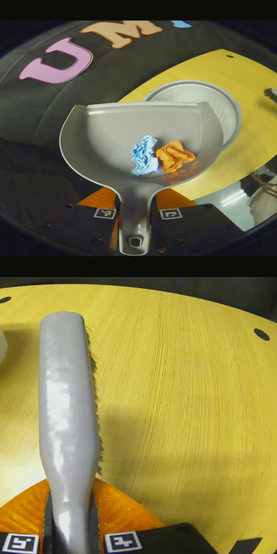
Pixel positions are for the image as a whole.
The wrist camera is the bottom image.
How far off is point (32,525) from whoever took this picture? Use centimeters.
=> Looking through the camera, point (32,525) is about 7.9 cm away.
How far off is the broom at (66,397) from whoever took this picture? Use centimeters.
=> Looking through the camera, the broom at (66,397) is about 10.7 cm away.
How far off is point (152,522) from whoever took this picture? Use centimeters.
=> Looking through the camera, point (152,522) is about 9.7 cm away.
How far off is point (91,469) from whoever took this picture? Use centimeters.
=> Looking through the camera, point (91,469) is about 10.4 cm away.
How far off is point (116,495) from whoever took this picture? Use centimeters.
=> Looking through the camera, point (116,495) is about 11.8 cm away.
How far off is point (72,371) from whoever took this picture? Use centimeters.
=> Looking through the camera, point (72,371) is about 11.2 cm away.
